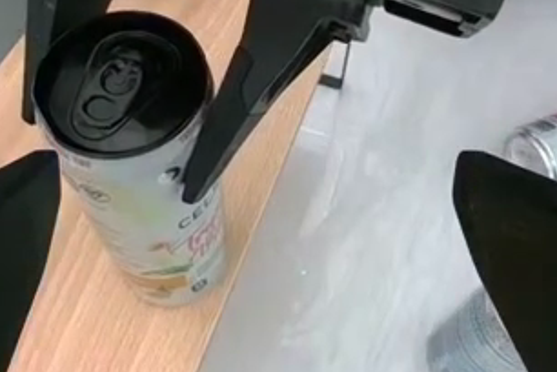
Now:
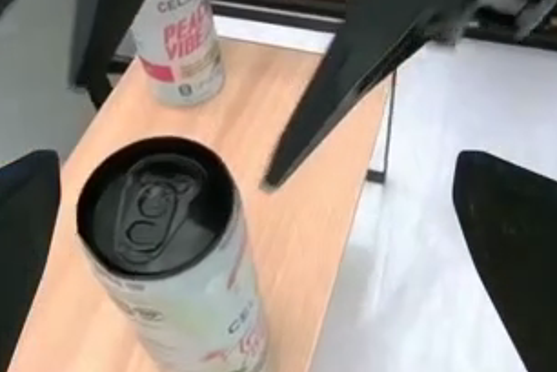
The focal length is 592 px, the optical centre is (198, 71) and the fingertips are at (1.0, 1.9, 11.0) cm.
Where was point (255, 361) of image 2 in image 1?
[203, 260]
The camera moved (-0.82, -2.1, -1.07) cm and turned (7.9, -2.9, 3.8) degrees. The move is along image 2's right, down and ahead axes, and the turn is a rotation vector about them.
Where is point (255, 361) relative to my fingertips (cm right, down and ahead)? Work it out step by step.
Same point in image 1: (203, 260)
Lens distortion: small
Corrected for the turn = (203, 260) rotated by (-7.9, 2.9, -3.8) degrees = (250, 353)
Shift in y = 353 - 361 = -8 px, too small to triangulate
Depth: about 27.2 cm
Right of the camera = (x - centre x) * depth / focal length = (255 - 198) * 27.2 / 592 = 2.6 cm
Down from the camera = (y - centre y) * depth / focal length = (361 - 71) * 27.2 / 592 = 13.3 cm
From the fingertips = (right, down, depth) - fingertips = (2.6, 13.3, 27.2) - (1.0, 1.9, 11.0) = (1.6, 11.4, 16.2) cm
Is that point where the fingertips would close? no
